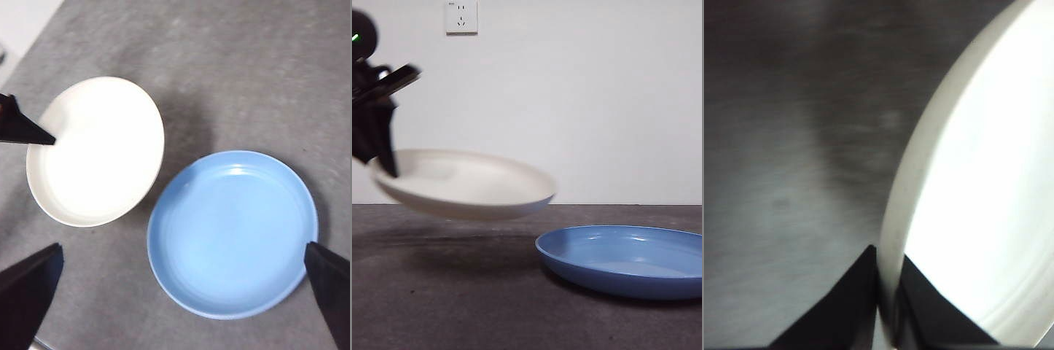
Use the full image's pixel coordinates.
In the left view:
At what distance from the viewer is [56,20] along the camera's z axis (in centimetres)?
86.5

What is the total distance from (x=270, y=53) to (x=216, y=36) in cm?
11.6

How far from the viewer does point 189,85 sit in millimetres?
545

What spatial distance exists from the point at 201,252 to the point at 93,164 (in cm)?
18.9

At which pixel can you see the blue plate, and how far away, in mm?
(233, 233), 391 mm

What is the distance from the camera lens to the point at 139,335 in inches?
15.21

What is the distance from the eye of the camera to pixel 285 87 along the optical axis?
462 mm

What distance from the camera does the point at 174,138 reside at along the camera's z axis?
0.51 m

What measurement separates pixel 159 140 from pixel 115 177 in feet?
0.28

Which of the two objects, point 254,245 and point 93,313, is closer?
point 254,245

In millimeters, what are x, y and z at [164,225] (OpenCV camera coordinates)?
(-14, 64, 423)

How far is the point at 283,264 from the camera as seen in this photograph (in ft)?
1.15

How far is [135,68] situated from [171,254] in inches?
15.00

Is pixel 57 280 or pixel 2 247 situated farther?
pixel 2 247

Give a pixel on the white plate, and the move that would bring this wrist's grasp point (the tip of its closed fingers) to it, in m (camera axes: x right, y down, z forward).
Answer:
(94, 161), offset (-0.115, -0.048, 0.332)

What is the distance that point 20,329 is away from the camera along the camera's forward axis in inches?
3.88

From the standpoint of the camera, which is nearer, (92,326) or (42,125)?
(92,326)

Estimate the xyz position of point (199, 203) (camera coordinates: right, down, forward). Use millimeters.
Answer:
(32, 37, 424)

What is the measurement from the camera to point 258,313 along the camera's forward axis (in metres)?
0.34
